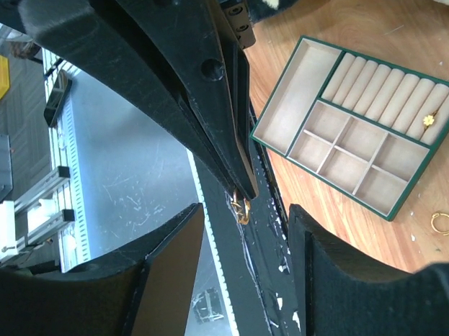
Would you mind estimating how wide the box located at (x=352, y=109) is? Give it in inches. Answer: about 6.1 inches
